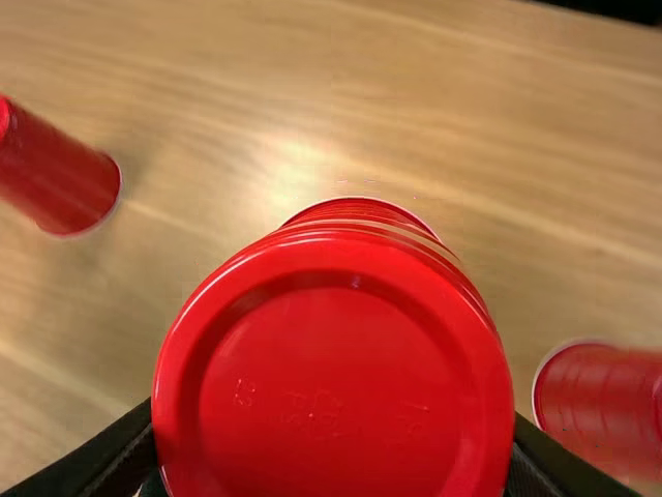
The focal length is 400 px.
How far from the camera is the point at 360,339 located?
0.07 meters

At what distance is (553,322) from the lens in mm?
317

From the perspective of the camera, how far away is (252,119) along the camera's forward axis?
40.3 cm

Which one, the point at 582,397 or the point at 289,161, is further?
the point at 289,161

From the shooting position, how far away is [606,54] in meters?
0.38

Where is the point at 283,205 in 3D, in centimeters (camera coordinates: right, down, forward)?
(-3.7, -4.1, 37.1)

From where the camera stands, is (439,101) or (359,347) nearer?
(359,347)

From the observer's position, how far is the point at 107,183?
38.1cm

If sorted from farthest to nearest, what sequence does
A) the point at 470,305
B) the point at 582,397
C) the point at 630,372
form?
the point at 582,397 > the point at 630,372 > the point at 470,305

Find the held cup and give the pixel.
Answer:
(336, 362)

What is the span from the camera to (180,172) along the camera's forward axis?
394mm

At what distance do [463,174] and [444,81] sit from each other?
4.04 inches

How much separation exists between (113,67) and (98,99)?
0.140ft

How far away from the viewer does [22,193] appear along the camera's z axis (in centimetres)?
32.0

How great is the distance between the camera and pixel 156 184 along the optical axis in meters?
0.39

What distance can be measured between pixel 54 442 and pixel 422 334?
0.38 metres

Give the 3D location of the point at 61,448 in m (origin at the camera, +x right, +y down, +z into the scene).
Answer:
(-0.216, 0.163, 0.326)

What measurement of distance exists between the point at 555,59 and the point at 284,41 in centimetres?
27.3
